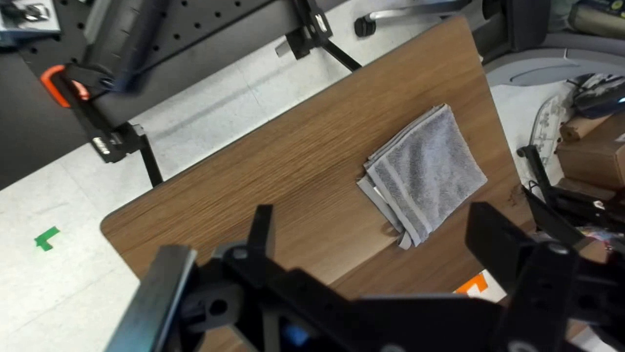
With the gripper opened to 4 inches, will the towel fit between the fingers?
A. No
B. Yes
A
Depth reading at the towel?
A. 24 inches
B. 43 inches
A
